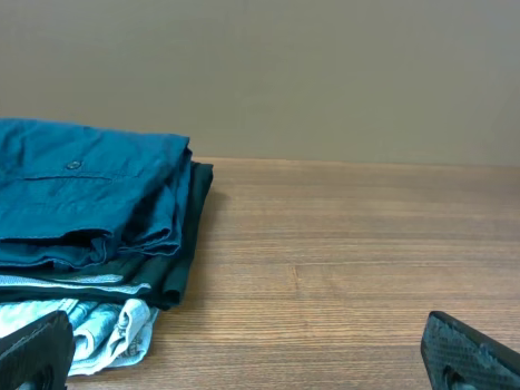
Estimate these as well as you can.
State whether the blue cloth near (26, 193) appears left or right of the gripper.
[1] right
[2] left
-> [2]
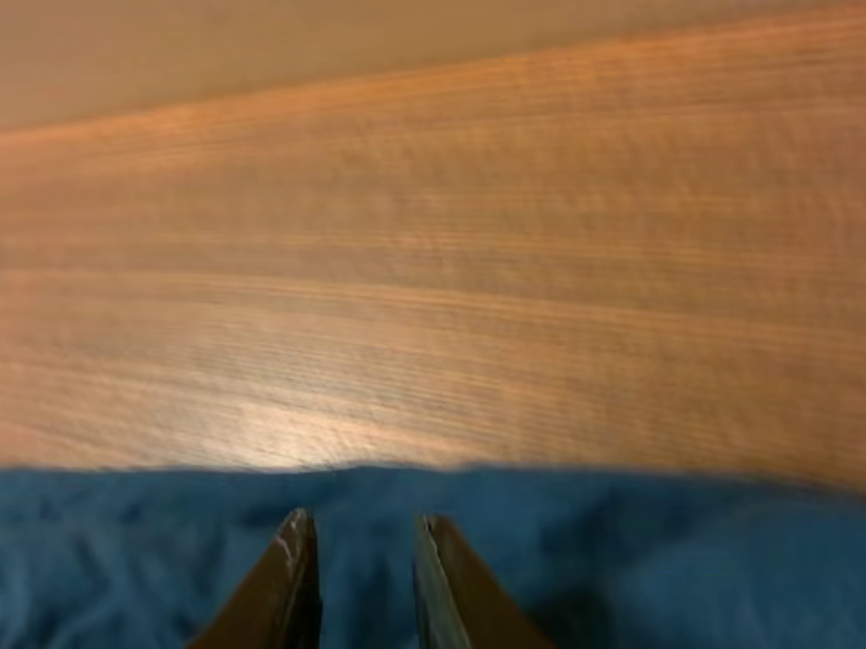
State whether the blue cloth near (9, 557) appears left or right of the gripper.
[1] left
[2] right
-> [1]
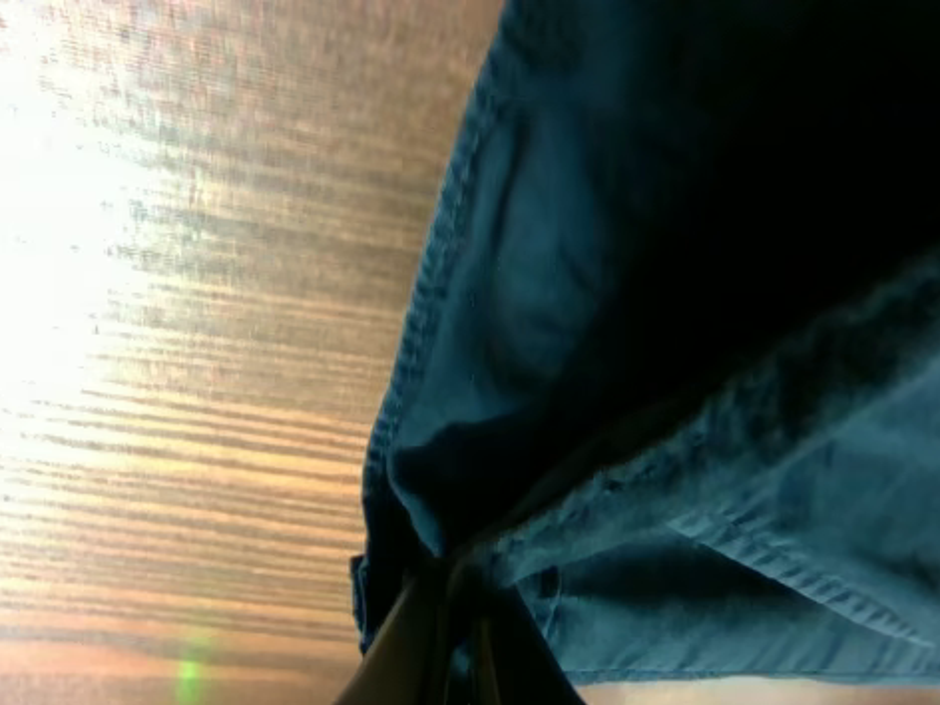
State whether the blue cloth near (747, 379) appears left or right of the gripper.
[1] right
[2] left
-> [1]
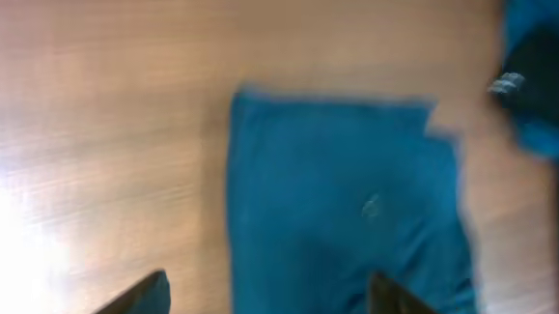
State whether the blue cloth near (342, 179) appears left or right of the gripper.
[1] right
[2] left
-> [1]
